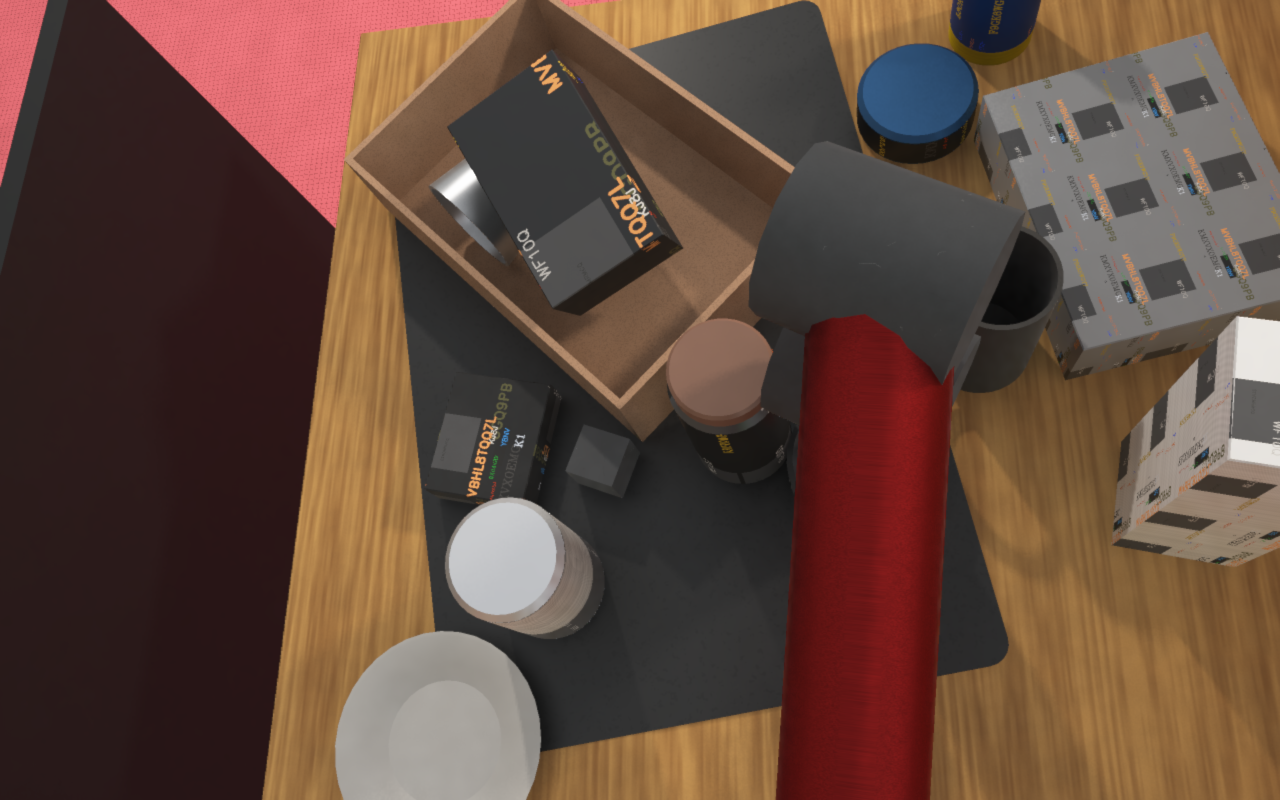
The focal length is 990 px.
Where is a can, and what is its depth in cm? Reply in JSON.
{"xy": [523, 570], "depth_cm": 57.4}
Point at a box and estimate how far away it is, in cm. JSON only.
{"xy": [1141, 201], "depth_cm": 62.9}
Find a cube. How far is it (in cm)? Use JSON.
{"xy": [603, 461], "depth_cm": 66.6}
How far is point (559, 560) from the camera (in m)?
0.573
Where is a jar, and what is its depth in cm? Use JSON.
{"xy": [727, 400], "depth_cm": 54.7}
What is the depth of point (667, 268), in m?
0.738
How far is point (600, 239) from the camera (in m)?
0.634
